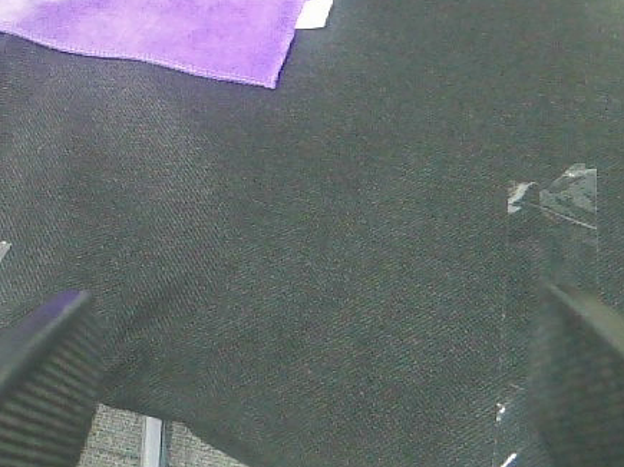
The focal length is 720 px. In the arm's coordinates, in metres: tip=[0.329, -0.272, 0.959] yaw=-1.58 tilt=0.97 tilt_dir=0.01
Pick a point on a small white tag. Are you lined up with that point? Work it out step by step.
Small white tag: pixel (314, 15)
Spot straight below the gripper: below the image
Offset right in the image: about 0.005 m
Offset up in the image: about 0.280 m
Image right, in the arm's axes = (cos(yaw), sin(yaw)) = (cos(-1.58), sin(-1.58)) = (-0.009, -1.000)
Image up, in the arm's axes = (-sin(yaw), cos(yaw)) = (1.000, -0.009)
Move = offset right * image right + offset up * image up = 0.005 * (-0.009, -1.000) + 0.280 * (1.000, -0.009) = (0.280, -0.008) m
Goal = tip + move = (0.329, -0.272) + (0.280, -0.008) = (0.609, -0.280) m
Length of the move = sqrt(0.280^2 + (-0.008)^2) = 0.280 m
Lined up (within 0.02 m)? 0.280 >= 0.02, so no
